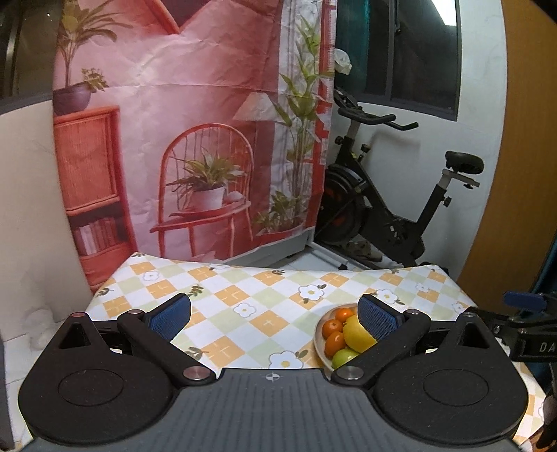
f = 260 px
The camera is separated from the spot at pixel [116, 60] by 52.9 cm.
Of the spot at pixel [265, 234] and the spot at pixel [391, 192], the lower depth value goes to the spot at pixel [265, 234].
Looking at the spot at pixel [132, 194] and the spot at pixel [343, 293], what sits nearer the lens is the spot at pixel [343, 293].
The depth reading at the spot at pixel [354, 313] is 46.2 cm.
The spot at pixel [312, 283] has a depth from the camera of 59.5 cm.
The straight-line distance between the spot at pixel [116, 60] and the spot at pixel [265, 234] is 99.7 cm.
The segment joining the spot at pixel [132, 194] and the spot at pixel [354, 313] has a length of 72.8 cm.
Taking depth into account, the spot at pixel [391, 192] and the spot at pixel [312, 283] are 119.0 cm apart.
